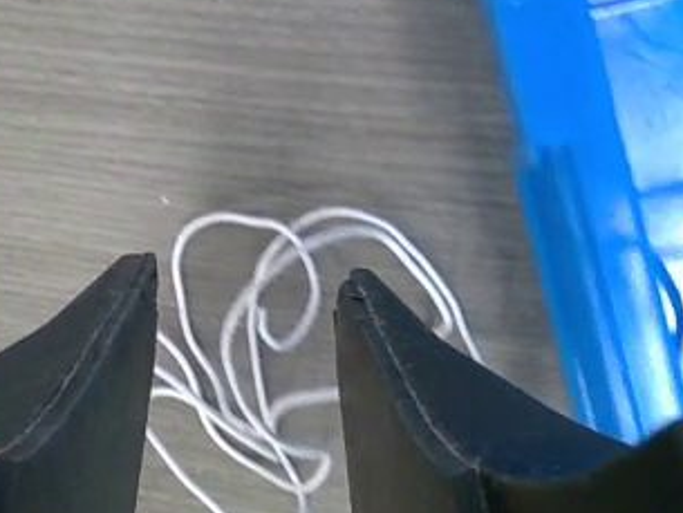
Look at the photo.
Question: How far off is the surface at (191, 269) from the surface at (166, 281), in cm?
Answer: roughly 0.7 centimeters

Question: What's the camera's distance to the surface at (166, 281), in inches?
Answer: roughly 8.5 inches

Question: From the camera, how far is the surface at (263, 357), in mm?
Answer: roughly 216 millimeters

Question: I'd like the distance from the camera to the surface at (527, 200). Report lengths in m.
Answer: roughly 0.179 meters

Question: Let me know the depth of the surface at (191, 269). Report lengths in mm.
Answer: roughly 215 millimeters

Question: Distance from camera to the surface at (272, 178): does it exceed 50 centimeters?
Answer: no

